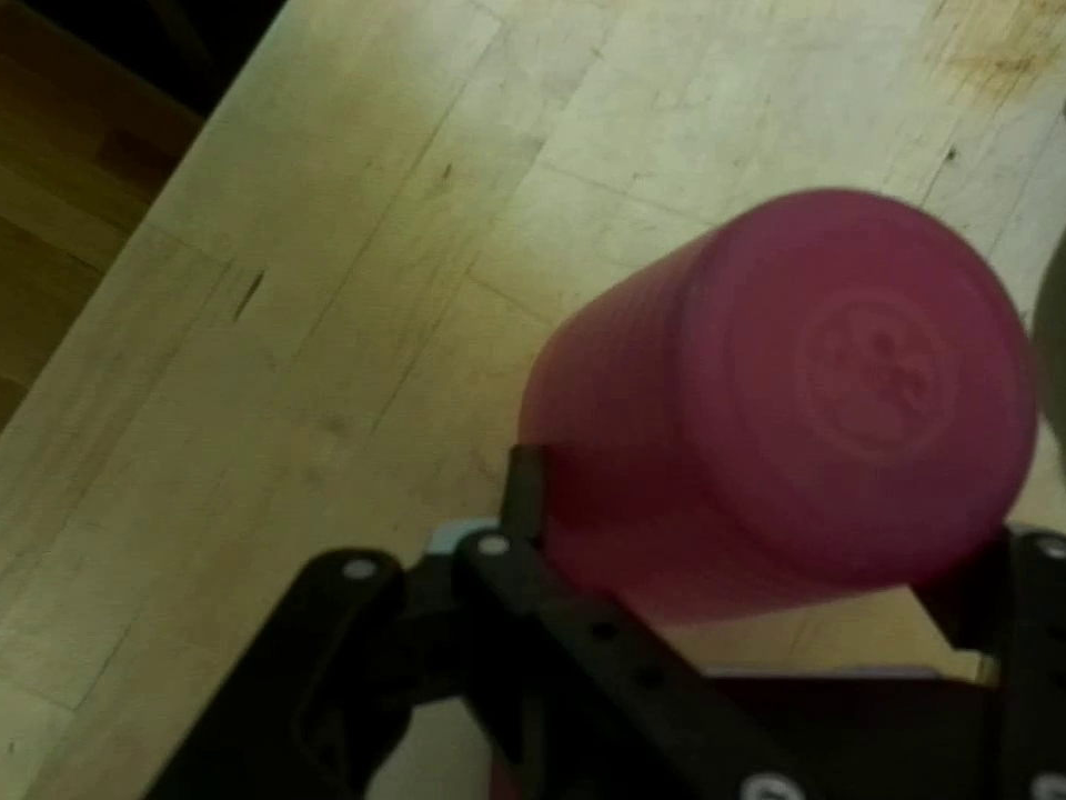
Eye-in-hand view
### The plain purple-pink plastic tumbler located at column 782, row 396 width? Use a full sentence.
The real-world width of the plain purple-pink plastic tumbler located at column 782, row 396 is close to 5.9 centimeters.

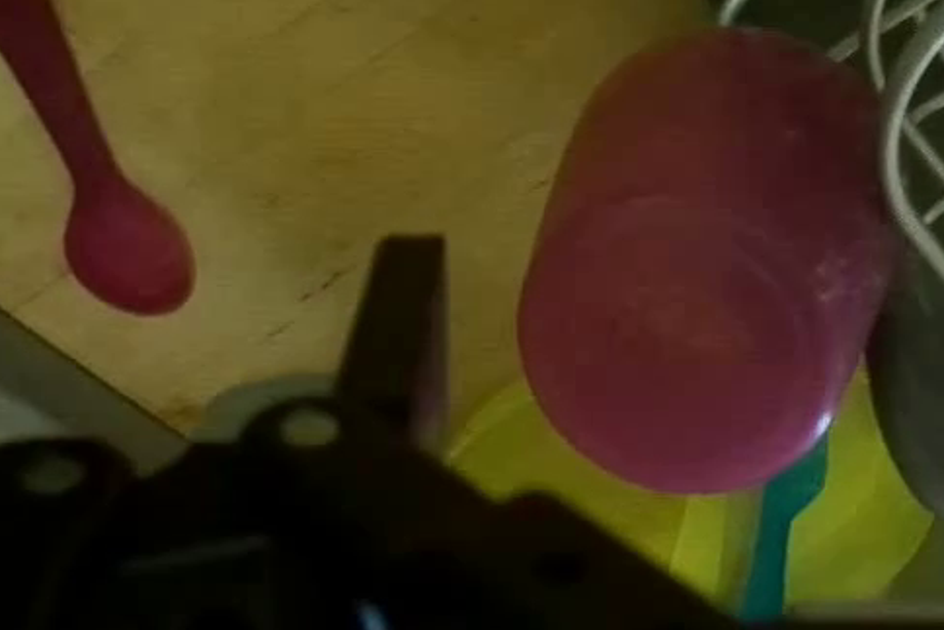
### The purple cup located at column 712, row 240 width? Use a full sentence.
The real-world width of the purple cup located at column 712, row 240 is close to 6.3 centimeters.

